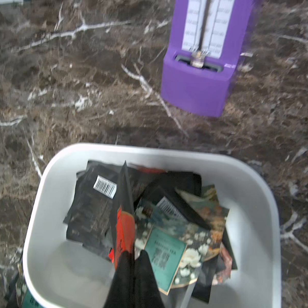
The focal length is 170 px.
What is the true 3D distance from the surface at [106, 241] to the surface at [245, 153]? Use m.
0.204 metres
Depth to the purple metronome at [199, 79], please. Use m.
0.209 metres
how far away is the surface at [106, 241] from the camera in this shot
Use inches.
7.9 inches
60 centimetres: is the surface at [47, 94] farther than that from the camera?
no
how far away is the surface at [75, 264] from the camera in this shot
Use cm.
20.9 centimetres
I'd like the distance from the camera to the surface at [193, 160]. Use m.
0.186 metres
